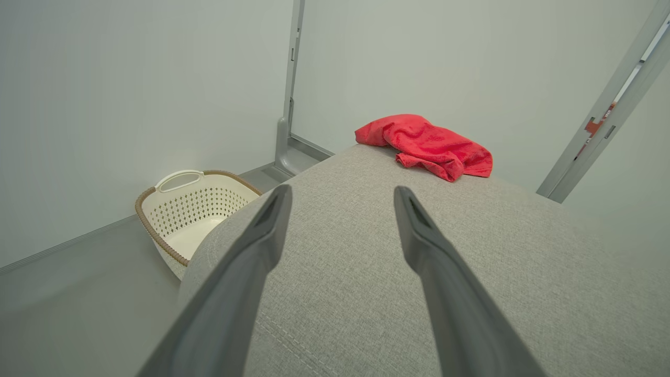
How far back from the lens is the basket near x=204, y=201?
719 mm
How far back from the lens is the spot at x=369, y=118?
960 mm
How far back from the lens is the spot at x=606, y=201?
657 mm
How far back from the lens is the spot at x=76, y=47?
389 mm
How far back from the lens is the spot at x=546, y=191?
728 mm
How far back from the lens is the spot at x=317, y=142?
1139 mm
